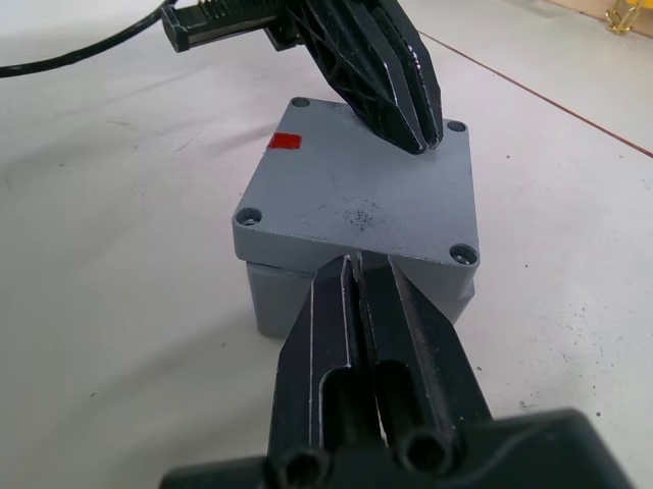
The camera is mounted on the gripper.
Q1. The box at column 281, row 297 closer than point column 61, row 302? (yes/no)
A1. yes

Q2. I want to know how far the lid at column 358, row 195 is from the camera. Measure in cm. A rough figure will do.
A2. roughly 12 centimetres

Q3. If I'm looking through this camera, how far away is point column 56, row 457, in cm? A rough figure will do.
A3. roughly 13 centimetres

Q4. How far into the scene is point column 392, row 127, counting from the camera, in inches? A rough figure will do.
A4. roughly 5 inches

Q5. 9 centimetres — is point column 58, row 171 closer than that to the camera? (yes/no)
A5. no

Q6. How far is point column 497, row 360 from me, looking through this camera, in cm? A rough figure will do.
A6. roughly 15 centimetres

